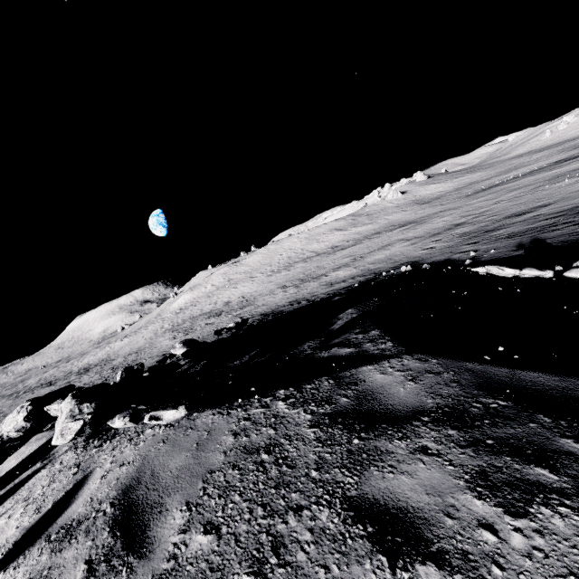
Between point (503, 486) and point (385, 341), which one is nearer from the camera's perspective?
point (503, 486)

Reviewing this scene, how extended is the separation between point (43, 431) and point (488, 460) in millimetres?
11171

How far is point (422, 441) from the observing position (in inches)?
103

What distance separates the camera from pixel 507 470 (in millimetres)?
2154

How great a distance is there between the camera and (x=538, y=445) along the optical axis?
229cm

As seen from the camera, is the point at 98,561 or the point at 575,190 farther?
the point at 575,190

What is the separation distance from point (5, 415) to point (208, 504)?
59755mm

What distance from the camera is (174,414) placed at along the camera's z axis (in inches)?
147

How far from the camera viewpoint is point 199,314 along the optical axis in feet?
183

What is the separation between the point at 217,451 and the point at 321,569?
177cm

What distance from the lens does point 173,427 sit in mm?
4117

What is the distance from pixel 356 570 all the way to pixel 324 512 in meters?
0.46

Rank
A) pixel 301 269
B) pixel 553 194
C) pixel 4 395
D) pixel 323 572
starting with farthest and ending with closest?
1. pixel 4 395
2. pixel 301 269
3. pixel 553 194
4. pixel 323 572

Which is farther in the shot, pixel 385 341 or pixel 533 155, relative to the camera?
pixel 533 155

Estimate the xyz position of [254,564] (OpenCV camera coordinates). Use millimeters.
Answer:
(-247, 1953, 2053)

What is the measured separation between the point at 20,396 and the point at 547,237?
280 ft

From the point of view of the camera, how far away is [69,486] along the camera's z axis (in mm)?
4055

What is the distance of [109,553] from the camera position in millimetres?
2529

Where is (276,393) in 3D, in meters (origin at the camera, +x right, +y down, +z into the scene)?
(-0.19, 1.50, 4.16)

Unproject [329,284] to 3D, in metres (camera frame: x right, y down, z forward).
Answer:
(4.42, -0.55, 31.78)

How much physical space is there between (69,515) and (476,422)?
4534 millimetres

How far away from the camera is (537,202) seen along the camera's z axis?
91.8 ft

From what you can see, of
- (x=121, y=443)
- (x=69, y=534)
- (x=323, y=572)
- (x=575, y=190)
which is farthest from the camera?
(x=575, y=190)
